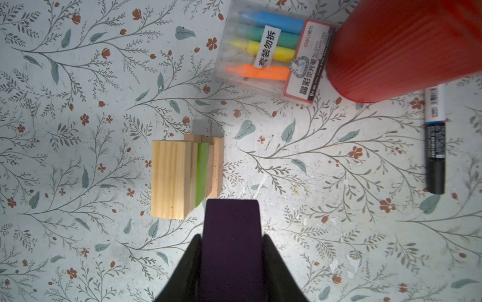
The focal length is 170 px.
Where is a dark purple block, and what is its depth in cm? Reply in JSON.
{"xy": [231, 280], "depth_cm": 7.2}
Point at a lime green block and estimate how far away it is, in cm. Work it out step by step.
Location: (203, 147)
Opposite edges: (200, 203), (203, 142)
Size in pixels = √((203 − 200)² + (203 − 142)²) = 61 px
Physical size ≈ 5.9 cm
Distance = focal length × physical size ÷ size in pixels = 170 × 5.9 ÷ 61 = 16.4 cm
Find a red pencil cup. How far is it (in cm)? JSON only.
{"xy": [405, 45], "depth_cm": 12.2}
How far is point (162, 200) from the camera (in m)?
0.139
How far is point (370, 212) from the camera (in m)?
0.225
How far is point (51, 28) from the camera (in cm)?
27.8
